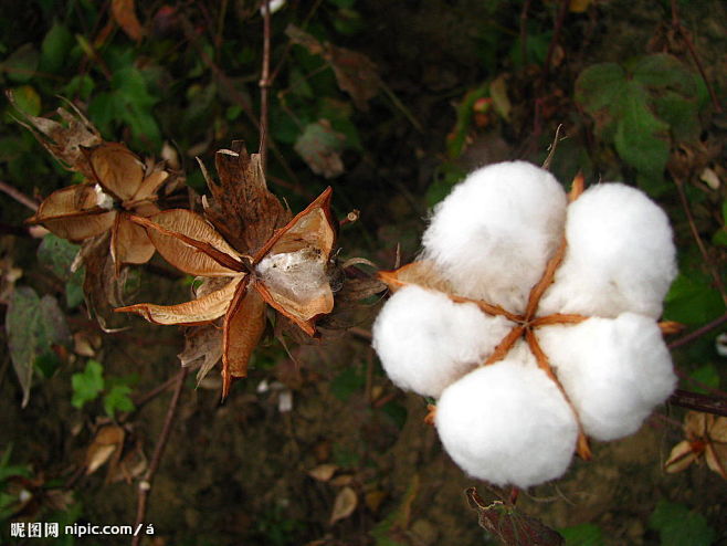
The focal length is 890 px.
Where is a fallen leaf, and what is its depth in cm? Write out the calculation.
Pixel: (322, 148)
Opposite edges: (311, 124), (334, 177)
Size in pixels = sqrt((334 - 311)^2 + (177 - 124)^2) = 58 px
Physical size ≈ 2.7 cm
Depth = focal length * physical size / size in pixels = 890 * 2.7 / 58 = 41.4 cm
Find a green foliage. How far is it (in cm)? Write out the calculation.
Pixel: (642, 111)
Opposite edges: (614, 63), (664, 188)
Size in pixels = sqrt((664 - 614)^2 + (188 - 63)^2) = 135 px
Physical size ≈ 5.4 cm
Depth = focal length * physical size / size in pixels = 890 * 5.4 / 135 = 35.6 cm
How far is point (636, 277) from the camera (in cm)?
24.1
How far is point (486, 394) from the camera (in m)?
0.238
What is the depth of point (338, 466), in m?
0.474
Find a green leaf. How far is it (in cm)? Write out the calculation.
Pixel: (32, 332)
Opposite edges: (23, 406), (34, 291)
Size in pixels = sqrt((34 - 23)^2 + (406 - 291)^2) = 116 px
Physical size ≈ 4.6 cm
Depth = focal length * physical size / size in pixels = 890 * 4.6 / 116 = 35.3 cm
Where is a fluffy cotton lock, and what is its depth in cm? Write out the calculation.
Pixel: (497, 232)
Opposite edges: (457, 292), (541, 169)
Size in pixels = sqrt((541 - 457)^2 + (292 - 169)^2) = 149 px
Physical size ≈ 4.2 cm
Depth = focal length * physical size / size in pixels = 890 * 4.2 / 149 = 25.1 cm
